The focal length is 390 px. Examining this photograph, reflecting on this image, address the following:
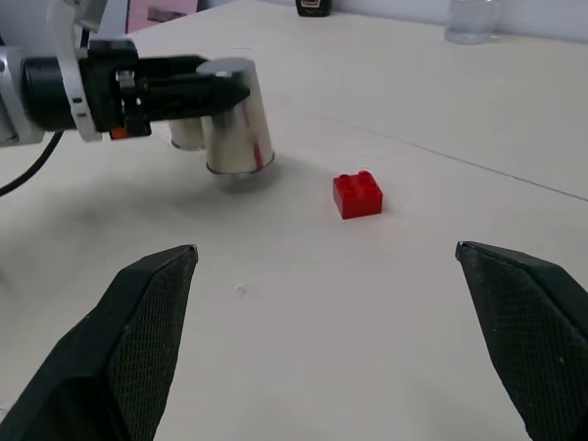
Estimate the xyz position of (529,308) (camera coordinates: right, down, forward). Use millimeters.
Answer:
(45, 17, 73)

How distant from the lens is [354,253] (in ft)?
0.829

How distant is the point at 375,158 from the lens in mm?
338

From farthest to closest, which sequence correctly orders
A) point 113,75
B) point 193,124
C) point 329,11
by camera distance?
1. point 329,11
2. point 193,124
3. point 113,75

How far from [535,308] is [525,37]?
0.653 metres

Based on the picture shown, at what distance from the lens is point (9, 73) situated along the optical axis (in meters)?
0.224

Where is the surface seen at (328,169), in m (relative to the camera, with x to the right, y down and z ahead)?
(0.030, -0.044, 0.331)

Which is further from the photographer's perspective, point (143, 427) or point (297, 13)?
point (297, 13)

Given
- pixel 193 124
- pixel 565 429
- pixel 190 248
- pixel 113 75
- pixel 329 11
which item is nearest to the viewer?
pixel 565 429

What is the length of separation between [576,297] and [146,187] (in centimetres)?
31.2

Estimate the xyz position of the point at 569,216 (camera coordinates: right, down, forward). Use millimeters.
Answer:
(191, -3, 268)

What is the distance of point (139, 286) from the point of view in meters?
0.071

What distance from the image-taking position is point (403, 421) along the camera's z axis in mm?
151

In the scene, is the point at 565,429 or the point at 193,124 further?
the point at 193,124

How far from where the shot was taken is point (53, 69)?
23.5 cm

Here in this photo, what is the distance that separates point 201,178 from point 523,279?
0.287 meters

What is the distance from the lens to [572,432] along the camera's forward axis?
0.063 meters

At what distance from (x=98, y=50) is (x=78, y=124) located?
4.9cm

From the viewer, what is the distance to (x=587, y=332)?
0.061 metres

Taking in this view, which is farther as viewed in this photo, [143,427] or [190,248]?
[190,248]

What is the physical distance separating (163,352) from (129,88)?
0.204 meters

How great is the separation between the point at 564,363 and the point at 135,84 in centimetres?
24.7

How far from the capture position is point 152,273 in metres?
0.076
